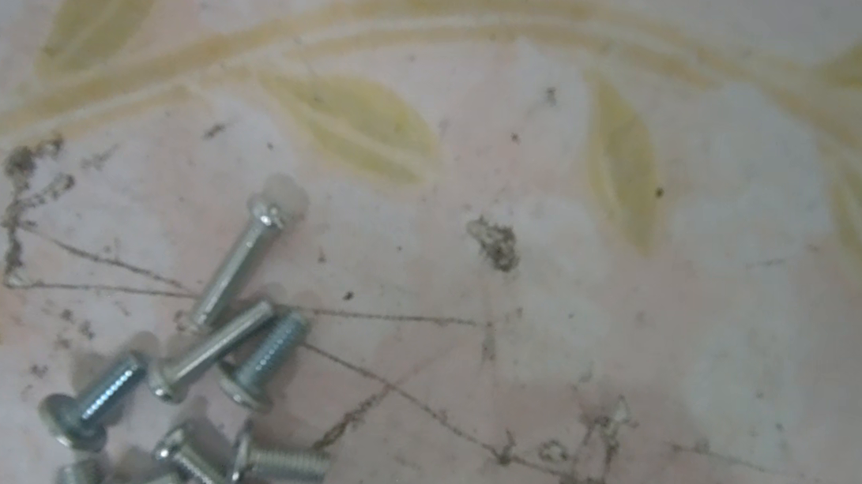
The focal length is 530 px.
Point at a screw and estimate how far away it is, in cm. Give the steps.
Position in the image: (173, 373)
Opposite edges: (152, 391), (267, 321)
Size in the image = sqrt((267 - 152)^2 + (391 - 321)^2) = 135 px
Physical size ≈ 2.1 cm
Depth = focal length * physical size / size in the image = 530 * 2.1 / 135 = 8.2 cm
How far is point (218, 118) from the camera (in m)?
0.086
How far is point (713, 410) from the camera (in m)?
0.093
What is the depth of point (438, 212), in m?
0.088
